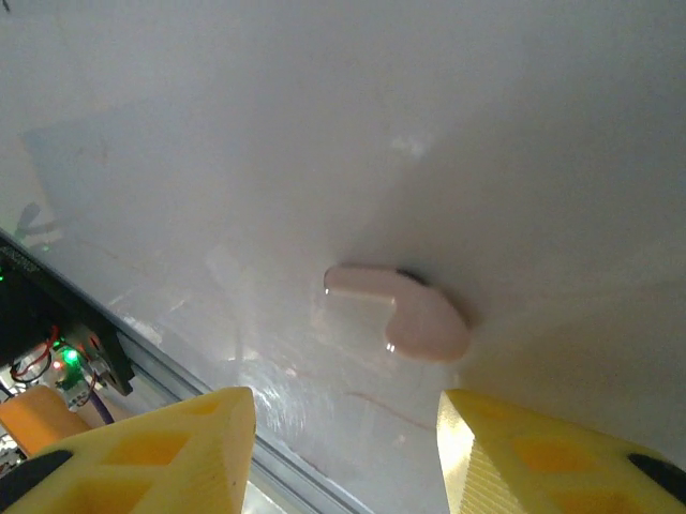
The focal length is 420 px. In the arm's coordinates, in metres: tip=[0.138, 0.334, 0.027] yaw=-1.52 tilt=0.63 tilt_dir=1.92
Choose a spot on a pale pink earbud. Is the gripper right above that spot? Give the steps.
Pale pink earbud: pixel (424, 329)
Going straight down, the gripper lands at: (381, 363)
Gap right in the picture ≈ 0.011 m
Gap up in the picture ≈ 0.024 m
Picture right, in the arm's axes = (cos(yaw), sin(yaw)) = (cos(-1.52), sin(-1.52)) = (0.051, -0.999)
Picture up, in the arm's axes = (-sin(yaw), cos(yaw)) = (0.999, 0.051)
Move = gap right · picture right + gap up · picture up = 0.011 · (0.051, -0.999) + 0.024 · (0.999, 0.051) = (0.025, -0.010) m
New position = tip + move = (0.138, 0.334) + (0.025, -0.010) = (0.163, 0.324) m
Distance to move = √(0.025² + (-0.010)²) = 0.027 m
Lined up (within 0.02 m)? 0.027 ≥ 0.02, so no
